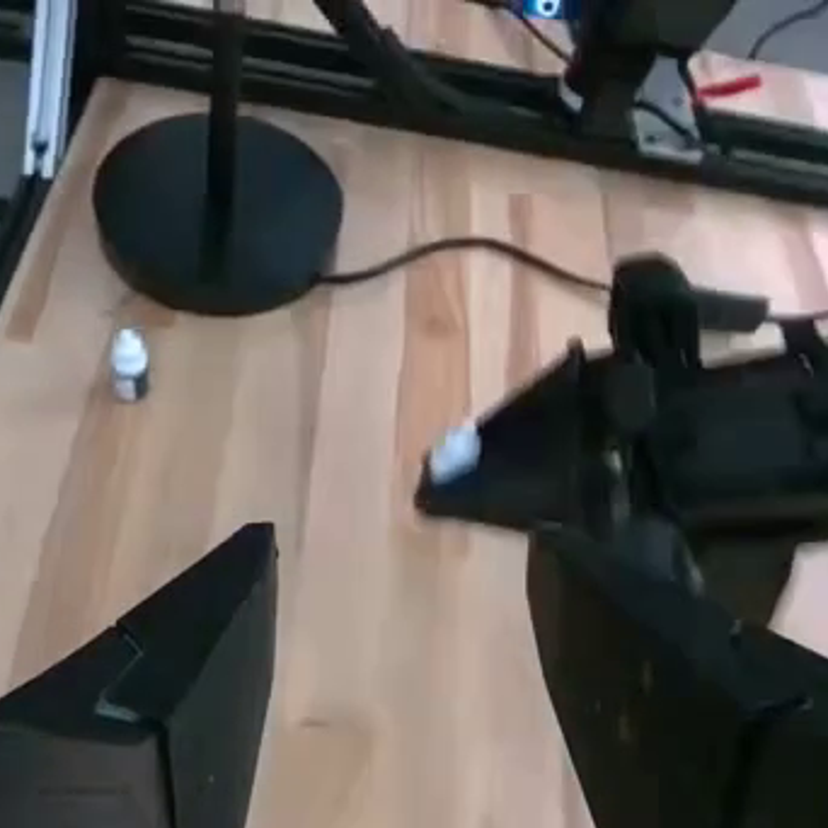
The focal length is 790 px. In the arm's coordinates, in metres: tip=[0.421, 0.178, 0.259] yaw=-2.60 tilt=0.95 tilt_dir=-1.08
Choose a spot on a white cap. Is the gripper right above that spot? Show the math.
White cap: pixel (453, 458)
Spot straight below the gripper: (324, 823)
Offset right in the picture ≈ 0.042 m
Offset up in the picture ≈ 0.114 m
Picture right, in the arm's axes = (cos(yaw), sin(yaw)) = (cos(-2.60), sin(-2.60)) = (-0.857, -0.516)
Picture up, in the arm's axes = (-sin(yaw), cos(yaw)) = (0.516, -0.857)
Move = offset right × picture right + offset up × picture up = 0.042 × (-0.857, -0.516) + 0.114 × (0.516, -0.857) = (0.023, -0.119) m
Target = tip + move = (0.421, 0.178) + (0.023, -0.119) = (0.444, 0.059) m
Distance to move = √(0.023² + (-0.119)²) = 0.121 m
Lined up (within 0.02 m)? 0.121 ≥ 0.02, so no
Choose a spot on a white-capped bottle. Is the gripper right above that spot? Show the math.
White-capped bottle: pixel (131, 354)
Spot straight below the gripper: (324, 823)
Offset right in the picture ≈ -0.103 m
Offset up in the picture ≈ 0.205 m
Picture right, in the arm's axes = (cos(yaw), sin(yaw)) = (cos(-2.60), sin(-2.60)) = (-0.857, -0.516)
Picture up, in the arm's axes = (-sin(yaw), cos(yaw)) = (0.516, -0.857)
Move = offset right × picture right + offset up × picture up = -0.103 × (-0.857, -0.516) + 0.205 × (0.516, -0.857) = (0.194, -0.123) m
Target = tip + move = (0.421, 0.178) + (0.194, -0.123) = (0.615, 0.055) m
Distance to move = √(0.194² + (-0.123)²) = 0.230 m
Lined up (within 0.02 m)? 0.230 ≥ 0.02, so no
